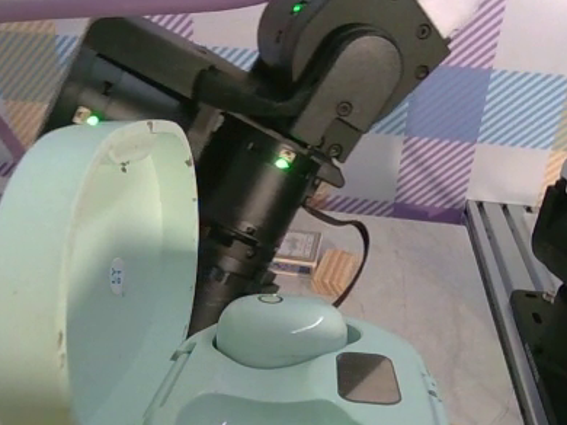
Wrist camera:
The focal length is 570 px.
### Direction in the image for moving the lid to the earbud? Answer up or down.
down

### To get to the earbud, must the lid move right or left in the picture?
right

